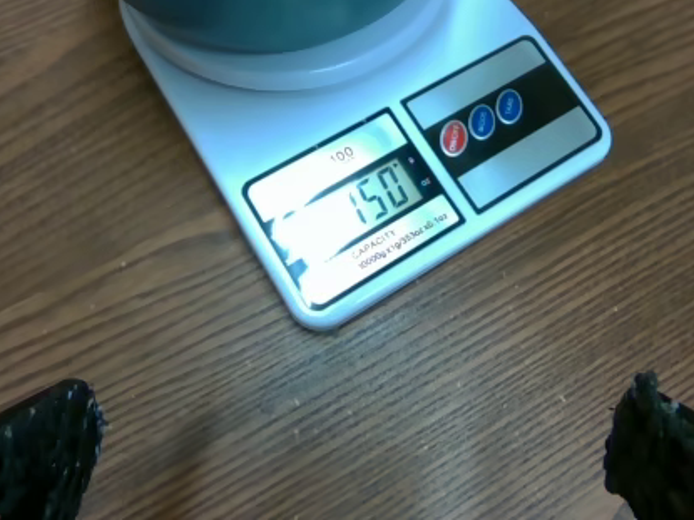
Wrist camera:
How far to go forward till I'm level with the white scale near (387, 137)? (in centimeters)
13.7cm
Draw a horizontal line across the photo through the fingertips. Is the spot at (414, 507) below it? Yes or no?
yes
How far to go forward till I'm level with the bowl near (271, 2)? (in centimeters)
10.0cm
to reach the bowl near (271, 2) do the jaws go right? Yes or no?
no
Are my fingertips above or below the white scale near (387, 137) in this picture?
below
